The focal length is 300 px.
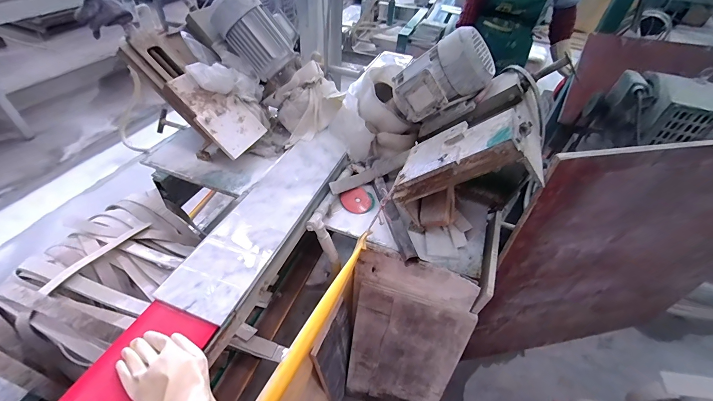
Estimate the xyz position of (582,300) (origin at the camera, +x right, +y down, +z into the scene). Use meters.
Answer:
(0.826, 0.366, 1.113)

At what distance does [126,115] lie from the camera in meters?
1.89

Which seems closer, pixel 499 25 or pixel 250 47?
pixel 250 47

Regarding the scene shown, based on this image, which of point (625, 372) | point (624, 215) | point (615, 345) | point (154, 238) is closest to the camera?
point (624, 215)

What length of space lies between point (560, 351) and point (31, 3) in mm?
2859

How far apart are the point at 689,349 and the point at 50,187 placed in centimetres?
305.9

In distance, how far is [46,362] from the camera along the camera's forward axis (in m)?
0.75

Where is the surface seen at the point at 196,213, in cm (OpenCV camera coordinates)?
(-82.5, 6.8, 156.8)

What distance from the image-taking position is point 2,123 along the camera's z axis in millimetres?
1646

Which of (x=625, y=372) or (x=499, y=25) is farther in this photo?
(x=499, y=25)

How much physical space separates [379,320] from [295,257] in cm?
30.1

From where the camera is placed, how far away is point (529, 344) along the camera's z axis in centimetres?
130.7

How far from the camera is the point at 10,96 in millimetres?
1574

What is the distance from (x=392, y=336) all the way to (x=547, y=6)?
5.711 feet

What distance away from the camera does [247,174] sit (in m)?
0.91

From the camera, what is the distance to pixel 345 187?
86.2 centimetres

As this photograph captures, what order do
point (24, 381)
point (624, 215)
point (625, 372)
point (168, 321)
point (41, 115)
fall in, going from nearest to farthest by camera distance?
1. point (168, 321)
2. point (24, 381)
3. point (624, 215)
4. point (625, 372)
5. point (41, 115)

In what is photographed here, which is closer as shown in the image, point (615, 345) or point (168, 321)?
point (168, 321)

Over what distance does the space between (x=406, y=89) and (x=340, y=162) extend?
0.27 m

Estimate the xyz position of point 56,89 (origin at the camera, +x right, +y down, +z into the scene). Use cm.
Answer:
(-181.4, -67.2, 184.7)

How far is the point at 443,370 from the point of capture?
88.5 centimetres

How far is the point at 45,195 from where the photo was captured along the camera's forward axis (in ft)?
4.66

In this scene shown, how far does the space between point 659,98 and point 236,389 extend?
130.4cm
